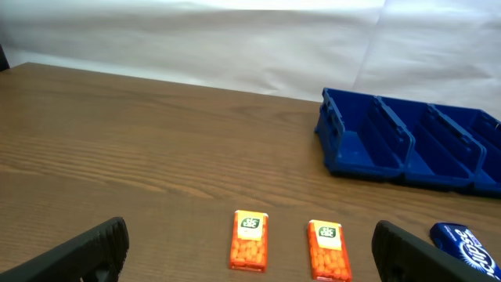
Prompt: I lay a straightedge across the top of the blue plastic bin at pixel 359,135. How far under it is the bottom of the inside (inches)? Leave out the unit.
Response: 3

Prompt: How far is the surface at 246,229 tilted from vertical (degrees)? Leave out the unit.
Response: 87

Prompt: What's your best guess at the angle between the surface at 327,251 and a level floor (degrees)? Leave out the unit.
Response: 4

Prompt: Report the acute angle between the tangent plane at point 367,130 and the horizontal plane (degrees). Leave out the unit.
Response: 90

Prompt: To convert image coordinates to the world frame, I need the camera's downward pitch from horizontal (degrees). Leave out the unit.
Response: 34

